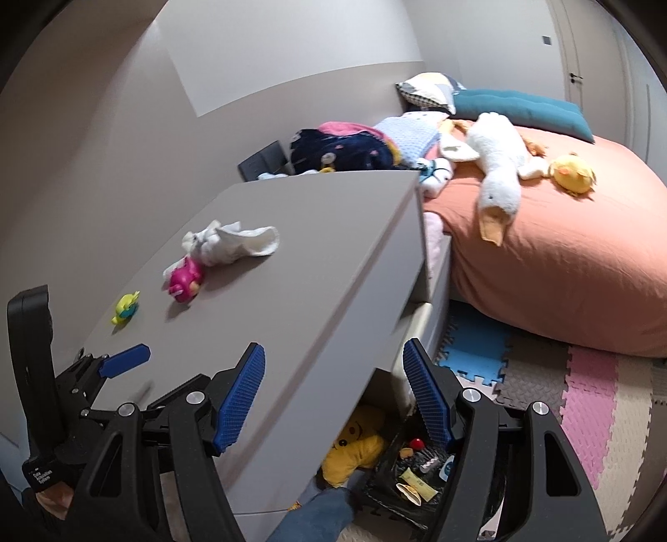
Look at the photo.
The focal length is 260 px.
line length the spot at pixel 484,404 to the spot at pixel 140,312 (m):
0.449
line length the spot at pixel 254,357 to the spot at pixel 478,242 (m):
0.723
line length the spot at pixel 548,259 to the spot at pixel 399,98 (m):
1.468
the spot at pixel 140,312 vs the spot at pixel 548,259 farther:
spot at pixel 548,259
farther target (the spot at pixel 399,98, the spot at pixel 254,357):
spot at pixel 399,98
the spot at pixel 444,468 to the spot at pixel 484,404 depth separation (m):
0.486
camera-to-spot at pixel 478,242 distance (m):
0.650
